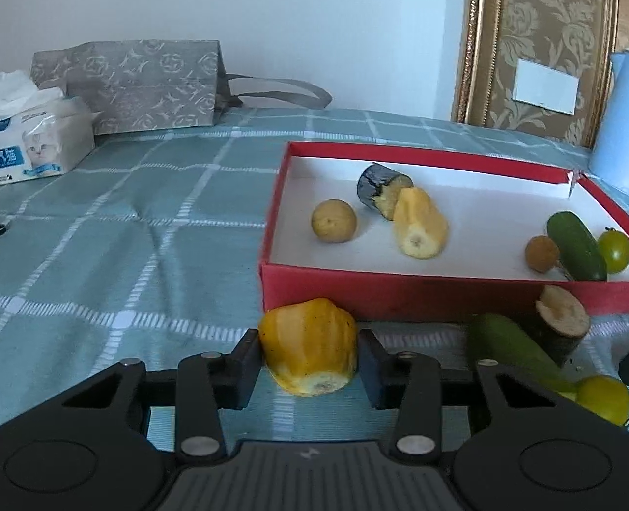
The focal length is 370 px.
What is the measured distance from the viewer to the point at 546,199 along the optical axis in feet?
1.084

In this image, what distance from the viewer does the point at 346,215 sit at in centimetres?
23.4

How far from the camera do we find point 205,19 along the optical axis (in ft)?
2.027

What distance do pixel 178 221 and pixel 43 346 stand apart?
13.8 centimetres

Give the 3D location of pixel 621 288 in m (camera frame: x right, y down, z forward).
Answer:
(0.193, 0.022, 0.170)

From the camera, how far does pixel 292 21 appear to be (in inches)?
24.88

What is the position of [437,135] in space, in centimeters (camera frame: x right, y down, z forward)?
(18.2, -17.6, 50.2)

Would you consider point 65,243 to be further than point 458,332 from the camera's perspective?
Yes

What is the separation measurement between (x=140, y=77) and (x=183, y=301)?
1.206 ft

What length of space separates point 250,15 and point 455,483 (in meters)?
0.788

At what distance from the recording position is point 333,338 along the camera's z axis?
0.142m

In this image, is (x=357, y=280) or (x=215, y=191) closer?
(x=357, y=280)

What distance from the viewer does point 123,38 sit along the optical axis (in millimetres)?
619

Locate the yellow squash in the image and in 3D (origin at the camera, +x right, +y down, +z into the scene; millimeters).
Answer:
(309, 346), at (-2, 34, 137)

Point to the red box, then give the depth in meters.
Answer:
(460,299), 0.175 meters

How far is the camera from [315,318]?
0.147 m

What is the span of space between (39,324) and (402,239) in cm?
23.0

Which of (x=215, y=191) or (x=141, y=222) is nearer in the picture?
(x=141, y=222)

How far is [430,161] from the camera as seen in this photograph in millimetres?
329
